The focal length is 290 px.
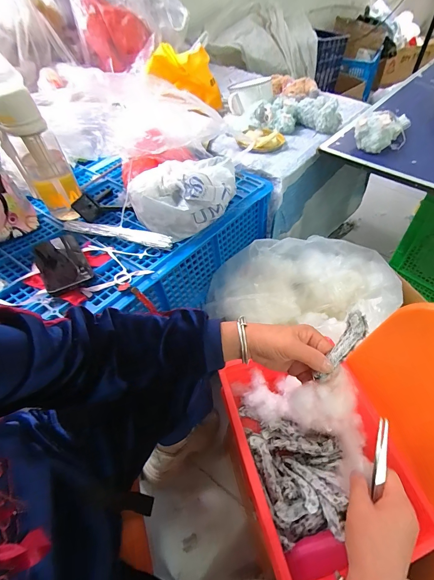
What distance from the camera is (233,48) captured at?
4.610ft

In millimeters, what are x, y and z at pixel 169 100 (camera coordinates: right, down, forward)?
(-112, -487, 852)

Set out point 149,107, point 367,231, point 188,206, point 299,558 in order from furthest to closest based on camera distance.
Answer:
point 367,231 > point 149,107 > point 188,206 > point 299,558

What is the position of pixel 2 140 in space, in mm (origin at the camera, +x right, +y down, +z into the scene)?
(-390, -269, 639)

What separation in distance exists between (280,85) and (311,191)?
17.94 inches

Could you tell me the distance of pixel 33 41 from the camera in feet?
3.177

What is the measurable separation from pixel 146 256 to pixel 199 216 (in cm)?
13.4

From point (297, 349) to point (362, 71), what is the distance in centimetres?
264.2

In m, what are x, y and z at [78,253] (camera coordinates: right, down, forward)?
(-0.345, -0.082, 0.814)

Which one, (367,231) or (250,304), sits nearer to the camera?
(250,304)

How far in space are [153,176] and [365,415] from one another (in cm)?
61.3

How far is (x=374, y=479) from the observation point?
0.972ft

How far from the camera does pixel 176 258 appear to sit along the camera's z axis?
23.84 inches

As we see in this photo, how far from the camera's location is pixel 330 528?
37.0cm

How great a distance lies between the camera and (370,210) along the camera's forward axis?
151.2cm

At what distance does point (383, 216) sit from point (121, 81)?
136.0cm

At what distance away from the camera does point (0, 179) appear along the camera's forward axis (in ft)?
2.085

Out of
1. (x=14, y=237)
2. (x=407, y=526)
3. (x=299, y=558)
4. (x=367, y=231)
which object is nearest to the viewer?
(x=407, y=526)

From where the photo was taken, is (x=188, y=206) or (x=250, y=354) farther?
(x=188, y=206)

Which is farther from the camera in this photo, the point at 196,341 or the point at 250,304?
the point at 250,304

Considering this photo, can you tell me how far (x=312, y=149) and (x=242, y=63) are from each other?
0.860 m

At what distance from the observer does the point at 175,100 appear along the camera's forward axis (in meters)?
0.853

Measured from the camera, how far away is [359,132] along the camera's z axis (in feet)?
2.565
